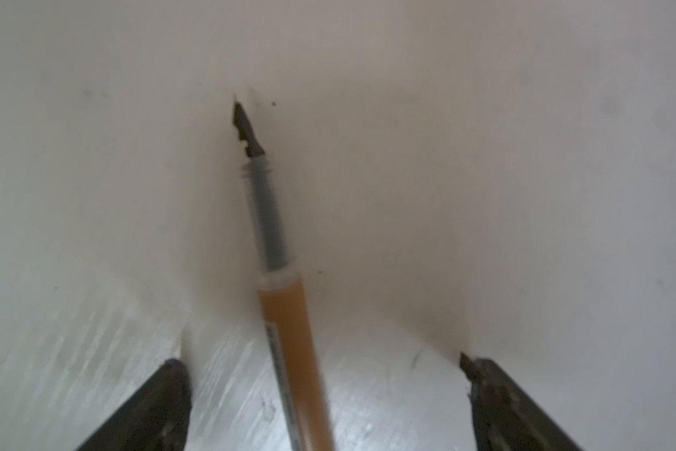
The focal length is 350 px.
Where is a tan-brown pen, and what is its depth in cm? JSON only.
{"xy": [282, 289], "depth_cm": 9.8}
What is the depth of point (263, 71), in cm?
9.3
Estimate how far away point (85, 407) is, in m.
0.097
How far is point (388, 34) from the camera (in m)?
0.094
